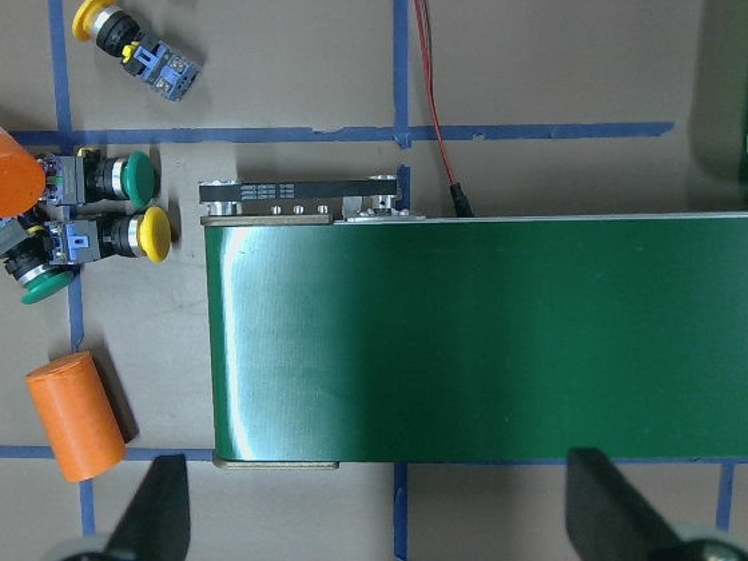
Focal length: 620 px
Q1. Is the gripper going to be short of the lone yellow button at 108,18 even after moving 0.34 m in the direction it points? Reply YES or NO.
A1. NO.

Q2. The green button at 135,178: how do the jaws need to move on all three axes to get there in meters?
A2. Left 0.141 m / up 0.071 m / forward 0.264 m.

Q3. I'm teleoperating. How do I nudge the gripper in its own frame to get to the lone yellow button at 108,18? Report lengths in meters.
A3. Left 0.153 m / up 0.174 m / forward 0.259 m.

